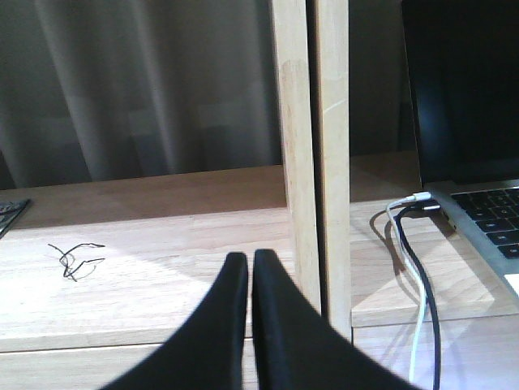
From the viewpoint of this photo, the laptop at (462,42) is 45.4 centimetres away.
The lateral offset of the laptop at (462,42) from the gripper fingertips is 24.4 centimetres right.
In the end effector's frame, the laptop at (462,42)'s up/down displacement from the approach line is 4.6 centimetres up.
